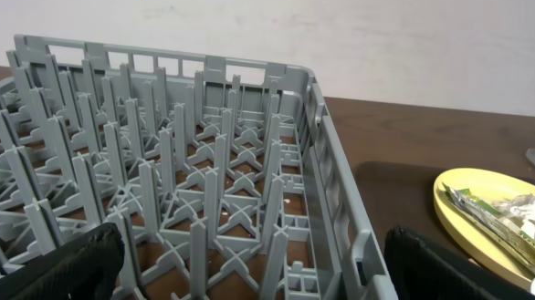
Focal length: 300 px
Prompt: How far ahead of the fingertips, along the approach axis, is the yellow plate @ (493, 186)? I need it in cm. Reply in plain English.
Response: For the fingertips to be even with the yellow plate @ (493, 186), the arm must advance 24.7 cm.

Prompt: Left or right of the claw is the yellow plate @ (493, 186)? Reply in plain English.
Response: Relative to the end effector, the yellow plate @ (493, 186) falls on the right.

